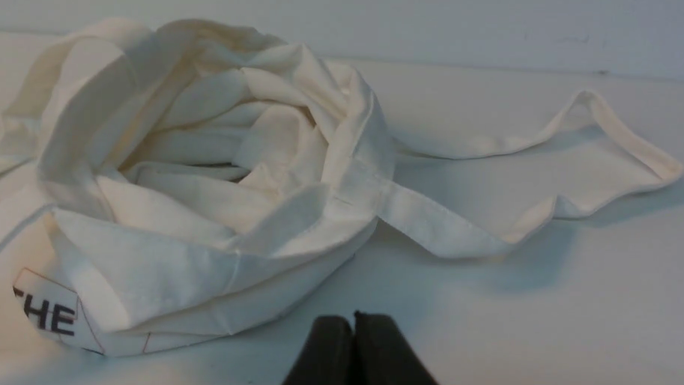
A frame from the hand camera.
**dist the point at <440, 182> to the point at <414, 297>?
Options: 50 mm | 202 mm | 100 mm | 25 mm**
100 mm

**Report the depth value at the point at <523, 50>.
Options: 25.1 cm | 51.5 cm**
51.5 cm

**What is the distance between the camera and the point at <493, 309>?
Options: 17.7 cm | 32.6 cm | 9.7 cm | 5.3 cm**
32.6 cm

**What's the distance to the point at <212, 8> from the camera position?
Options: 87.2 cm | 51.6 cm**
51.6 cm

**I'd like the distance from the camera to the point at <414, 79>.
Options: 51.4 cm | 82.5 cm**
51.4 cm

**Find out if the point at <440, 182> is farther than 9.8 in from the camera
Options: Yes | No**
Yes

